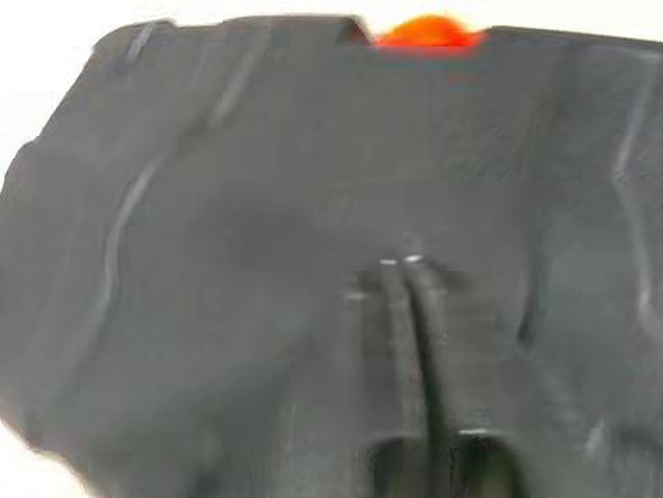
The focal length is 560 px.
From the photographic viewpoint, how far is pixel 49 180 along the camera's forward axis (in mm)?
200

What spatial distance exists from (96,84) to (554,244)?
0.19 metres

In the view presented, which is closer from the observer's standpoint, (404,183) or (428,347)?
(428,347)

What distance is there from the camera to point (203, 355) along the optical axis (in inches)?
4.90

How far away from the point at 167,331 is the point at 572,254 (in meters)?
0.09

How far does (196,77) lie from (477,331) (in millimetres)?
154

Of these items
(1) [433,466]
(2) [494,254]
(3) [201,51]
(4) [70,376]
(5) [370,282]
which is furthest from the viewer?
(3) [201,51]

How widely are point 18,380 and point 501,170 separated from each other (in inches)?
5.26

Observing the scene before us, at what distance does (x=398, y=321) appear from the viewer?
7.0 centimetres

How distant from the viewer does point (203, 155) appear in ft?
0.54

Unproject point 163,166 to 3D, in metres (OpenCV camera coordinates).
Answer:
(-0.050, -0.025, 0.169)

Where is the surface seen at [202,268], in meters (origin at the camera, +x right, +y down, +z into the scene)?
(-0.031, 0.005, 0.137)

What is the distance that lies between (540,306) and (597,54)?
0.225 feet

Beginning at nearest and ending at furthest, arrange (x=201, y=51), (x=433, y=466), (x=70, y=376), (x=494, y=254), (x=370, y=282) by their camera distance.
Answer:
(x=433, y=466)
(x=370, y=282)
(x=494, y=254)
(x=70, y=376)
(x=201, y=51)

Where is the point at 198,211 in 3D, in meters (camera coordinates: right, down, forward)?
(-0.035, -0.010, 0.149)

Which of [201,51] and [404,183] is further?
[201,51]

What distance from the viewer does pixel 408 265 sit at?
8.5 cm

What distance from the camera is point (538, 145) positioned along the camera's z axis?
0.376ft

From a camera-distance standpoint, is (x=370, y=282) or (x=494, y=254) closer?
(x=370, y=282)

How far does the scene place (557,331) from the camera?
9.1 cm

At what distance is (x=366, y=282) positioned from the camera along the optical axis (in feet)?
0.27

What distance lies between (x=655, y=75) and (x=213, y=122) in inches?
4.66

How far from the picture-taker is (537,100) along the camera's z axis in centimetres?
12.1
